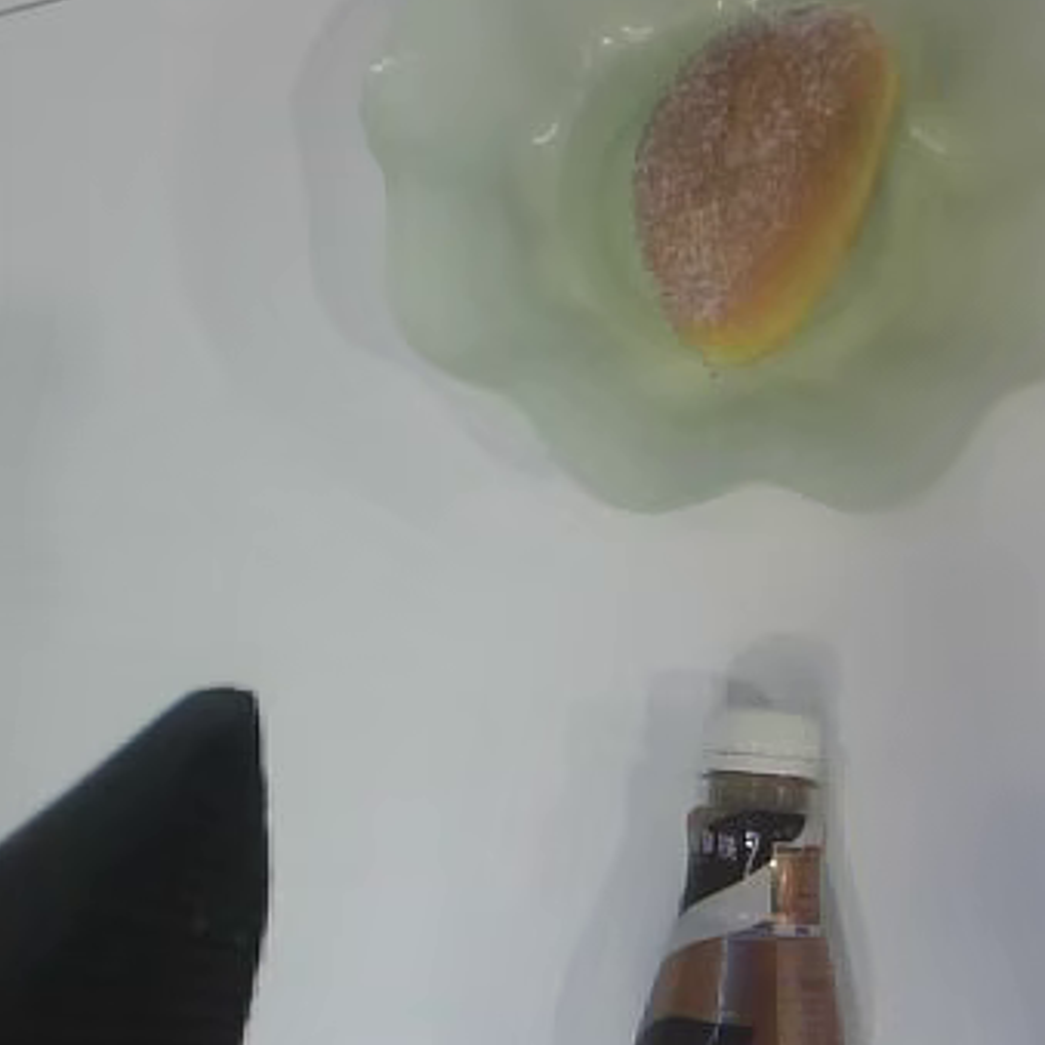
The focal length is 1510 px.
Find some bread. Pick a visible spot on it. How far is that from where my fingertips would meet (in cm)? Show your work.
Where the fingertips would meet: pixel (684, 793), depth ≈ 12.0 cm
Bread: pixel (766, 134), depth ≈ 41.3 cm
Forward = object depth - fingertip depth = 41.3 - 12.0 = 29.3 cm
Right of the fingertips ≈ 2.8 cm
Down from the fingertips ≈ -10.2 cm
Total distance = √(forward² + right² + down²) = √(29.3² + 2.8² + (-10.2)²) = 31.2 cm
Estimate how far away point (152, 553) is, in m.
0.46
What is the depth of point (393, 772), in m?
0.44
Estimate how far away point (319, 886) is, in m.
0.44
